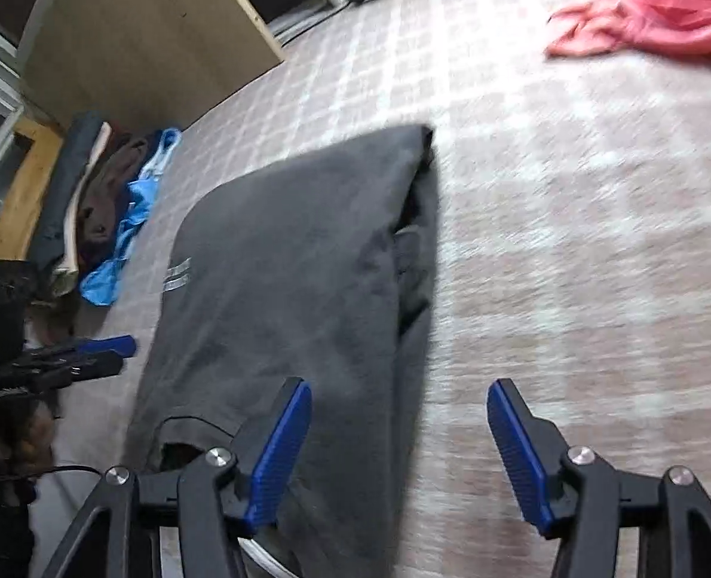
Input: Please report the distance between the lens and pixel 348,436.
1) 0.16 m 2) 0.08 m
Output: 1)
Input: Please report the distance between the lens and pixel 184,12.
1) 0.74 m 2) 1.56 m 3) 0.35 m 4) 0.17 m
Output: 3)
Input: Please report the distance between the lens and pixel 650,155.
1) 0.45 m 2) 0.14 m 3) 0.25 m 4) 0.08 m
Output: 2)
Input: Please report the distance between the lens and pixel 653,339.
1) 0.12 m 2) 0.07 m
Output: 1)
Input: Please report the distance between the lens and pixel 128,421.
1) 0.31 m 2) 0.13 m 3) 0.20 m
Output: 1)
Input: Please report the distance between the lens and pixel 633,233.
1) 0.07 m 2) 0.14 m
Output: 2)
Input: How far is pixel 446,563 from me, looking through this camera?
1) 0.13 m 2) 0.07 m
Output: 1)
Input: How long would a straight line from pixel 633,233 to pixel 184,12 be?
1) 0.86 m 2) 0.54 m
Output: 2)
